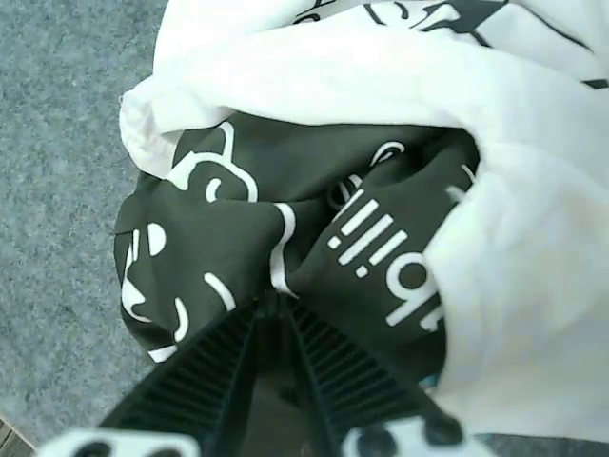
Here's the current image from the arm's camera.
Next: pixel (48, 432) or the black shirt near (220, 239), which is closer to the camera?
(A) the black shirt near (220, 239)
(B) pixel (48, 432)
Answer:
(A) the black shirt near (220, 239)
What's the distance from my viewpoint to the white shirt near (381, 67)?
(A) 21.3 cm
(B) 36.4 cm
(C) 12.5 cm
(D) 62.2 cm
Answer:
(C) 12.5 cm
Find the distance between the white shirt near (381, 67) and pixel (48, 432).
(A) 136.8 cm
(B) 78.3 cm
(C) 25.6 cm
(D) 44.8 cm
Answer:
(C) 25.6 cm
